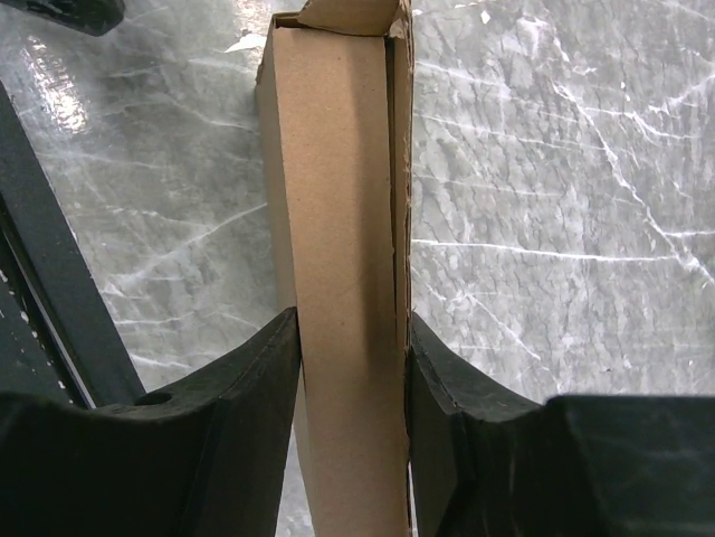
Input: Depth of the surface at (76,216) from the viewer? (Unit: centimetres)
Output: roughly 21.8 centimetres
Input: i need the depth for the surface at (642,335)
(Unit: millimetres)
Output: roughly 379 millimetres
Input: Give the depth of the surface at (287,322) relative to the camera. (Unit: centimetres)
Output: roughly 12.8 centimetres
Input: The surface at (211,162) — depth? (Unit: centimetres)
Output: roughly 23.3 centimetres
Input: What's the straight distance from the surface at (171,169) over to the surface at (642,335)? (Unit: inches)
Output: roughly 15.4 inches
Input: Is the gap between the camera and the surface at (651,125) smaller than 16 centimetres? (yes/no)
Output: no
